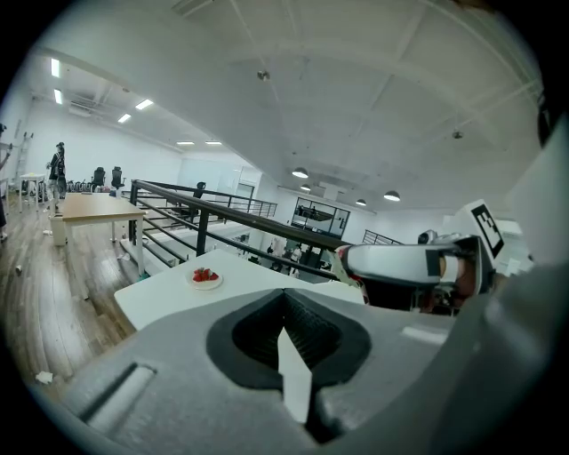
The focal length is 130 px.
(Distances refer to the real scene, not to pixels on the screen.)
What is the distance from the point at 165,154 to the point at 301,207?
7.945m

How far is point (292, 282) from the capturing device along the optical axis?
68.3 cm

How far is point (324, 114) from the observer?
9.387 feet

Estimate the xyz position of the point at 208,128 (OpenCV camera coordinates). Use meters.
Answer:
(-1.445, -1.873, 2.060)

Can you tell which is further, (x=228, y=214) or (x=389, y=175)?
(x=389, y=175)

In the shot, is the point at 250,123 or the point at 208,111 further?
the point at 250,123

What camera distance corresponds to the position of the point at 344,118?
2782 millimetres

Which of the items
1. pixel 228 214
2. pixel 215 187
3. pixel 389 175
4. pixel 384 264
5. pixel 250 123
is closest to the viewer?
pixel 384 264

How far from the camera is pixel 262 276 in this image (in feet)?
2.153

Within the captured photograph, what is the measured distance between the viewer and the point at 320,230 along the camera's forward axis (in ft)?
27.011

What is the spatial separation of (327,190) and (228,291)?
6.980 meters

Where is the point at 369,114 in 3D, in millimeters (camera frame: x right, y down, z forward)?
(2041, -2653, 2325)

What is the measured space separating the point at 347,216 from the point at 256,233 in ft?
19.032

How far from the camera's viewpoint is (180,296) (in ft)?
1.200

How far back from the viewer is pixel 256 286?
1.856 feet

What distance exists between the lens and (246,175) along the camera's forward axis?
600.2 cm

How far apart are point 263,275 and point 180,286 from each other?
38.5cm
